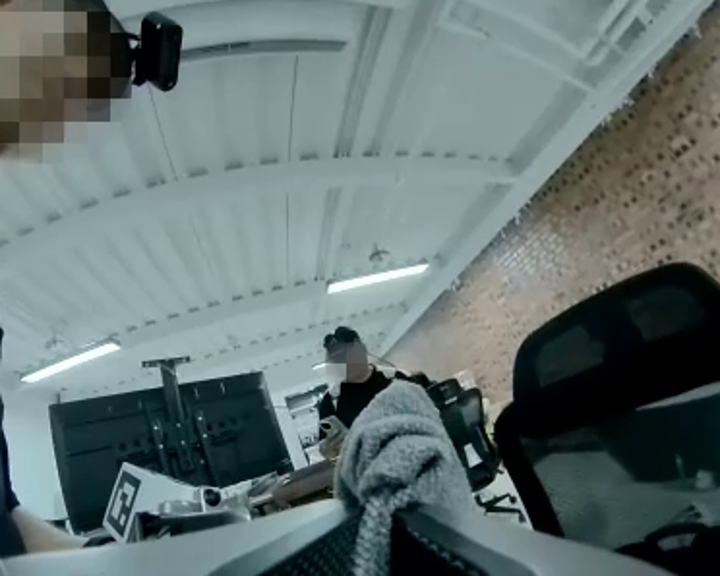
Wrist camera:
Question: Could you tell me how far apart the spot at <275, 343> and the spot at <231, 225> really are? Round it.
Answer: About 2.5 m, straight-line.

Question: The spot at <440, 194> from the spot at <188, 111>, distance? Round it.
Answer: Close to 2.2 m.

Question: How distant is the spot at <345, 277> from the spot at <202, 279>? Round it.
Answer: It's about 1.4 m.

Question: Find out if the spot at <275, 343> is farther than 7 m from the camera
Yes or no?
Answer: no

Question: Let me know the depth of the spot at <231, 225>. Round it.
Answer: About 2.3 m.

